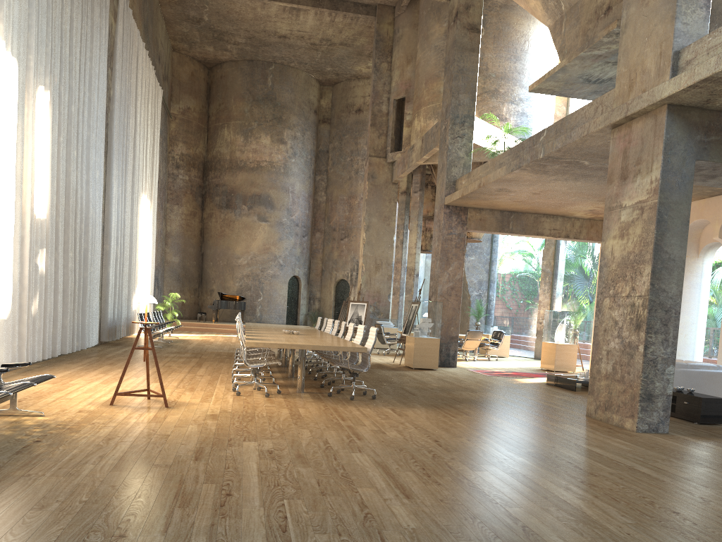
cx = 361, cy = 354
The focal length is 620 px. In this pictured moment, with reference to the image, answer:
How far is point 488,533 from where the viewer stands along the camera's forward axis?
3651 mm

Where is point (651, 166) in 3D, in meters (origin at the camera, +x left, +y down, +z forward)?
(-3.47, -2.24, 7.39)

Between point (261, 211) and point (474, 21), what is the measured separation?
47.3 ft

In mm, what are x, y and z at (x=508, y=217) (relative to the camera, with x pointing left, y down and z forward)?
(-3571, -3312, 14978)

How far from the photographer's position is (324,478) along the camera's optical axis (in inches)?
181

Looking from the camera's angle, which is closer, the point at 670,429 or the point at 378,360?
the point at 670,429

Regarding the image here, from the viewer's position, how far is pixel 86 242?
12.8 meters

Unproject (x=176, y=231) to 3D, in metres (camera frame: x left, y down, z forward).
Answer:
(7.99, -5.32, 26.84)

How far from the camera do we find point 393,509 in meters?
3.97

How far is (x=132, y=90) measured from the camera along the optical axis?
17074 mm

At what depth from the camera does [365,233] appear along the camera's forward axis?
842 inches

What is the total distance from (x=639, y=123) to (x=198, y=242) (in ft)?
76.0

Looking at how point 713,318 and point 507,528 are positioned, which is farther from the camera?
point 713,318

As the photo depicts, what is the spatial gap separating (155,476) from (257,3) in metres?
21.5

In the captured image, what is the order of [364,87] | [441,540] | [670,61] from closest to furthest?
[441,540]
[670,61]
[364,87]

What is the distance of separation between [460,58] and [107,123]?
28.1 feet

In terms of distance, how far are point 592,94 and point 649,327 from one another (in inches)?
317

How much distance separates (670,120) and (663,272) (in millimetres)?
1754

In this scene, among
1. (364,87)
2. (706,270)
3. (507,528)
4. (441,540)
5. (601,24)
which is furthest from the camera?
(706,270)

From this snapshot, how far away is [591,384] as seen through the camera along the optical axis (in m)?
8.44

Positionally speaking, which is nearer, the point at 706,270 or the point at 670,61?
the point at 670,61

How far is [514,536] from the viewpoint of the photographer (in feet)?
11.9

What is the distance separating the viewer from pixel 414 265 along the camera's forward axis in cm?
2086
